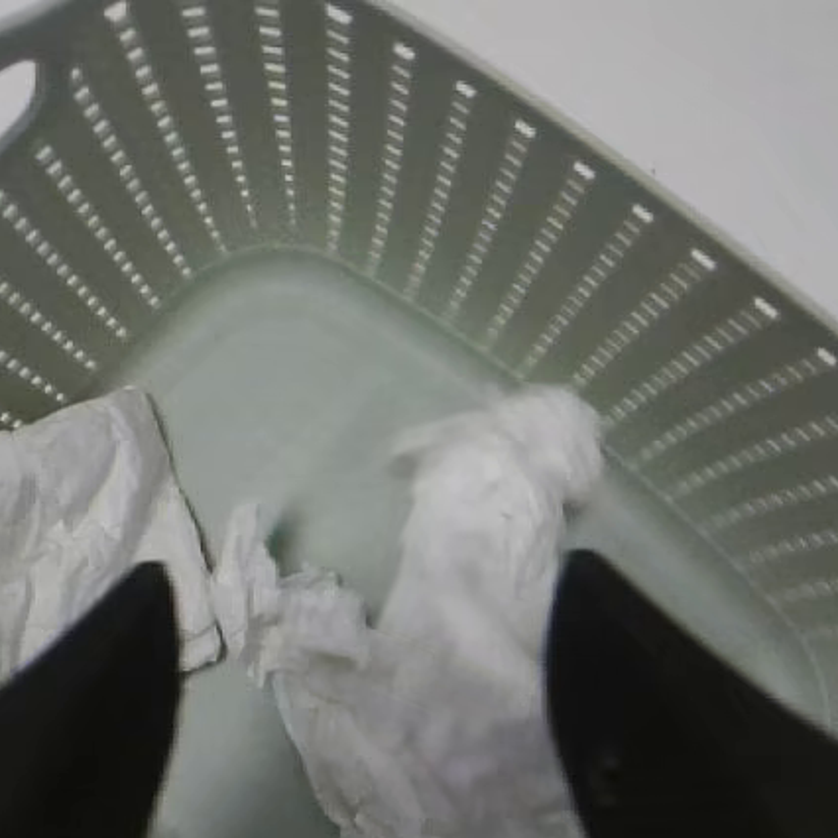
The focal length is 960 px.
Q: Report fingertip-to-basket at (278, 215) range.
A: approx. 4.4 in
